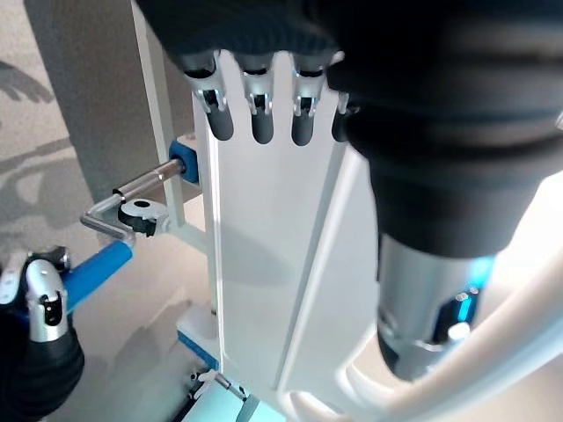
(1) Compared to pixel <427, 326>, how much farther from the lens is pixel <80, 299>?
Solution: Relative to pixel <427, 326>, pixel <80, 299> is further back by 141 mm.
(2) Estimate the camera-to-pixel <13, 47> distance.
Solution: Measured from the camera, pixel <13, 47> is 427 mm away.
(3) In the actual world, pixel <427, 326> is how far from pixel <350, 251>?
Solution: Pixel <427, 326> and pixel <350, 251> are 145 mm apart.
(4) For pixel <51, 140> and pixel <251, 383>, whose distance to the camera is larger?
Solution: Of pixel <51, 140> and pixel <251, 383>, the more remote from the camera is pixel <51, 140>.
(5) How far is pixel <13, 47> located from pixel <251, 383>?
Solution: Pixel <13, 47> and pixel <251, 383> are 662 mm apart.
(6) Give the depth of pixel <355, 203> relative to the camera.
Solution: From the viewpoint of this photo, pixel <355, 203> is 195 mm away.
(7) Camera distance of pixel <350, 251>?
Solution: Pixel <350, 251> has a depth from the camera of 216 mm.
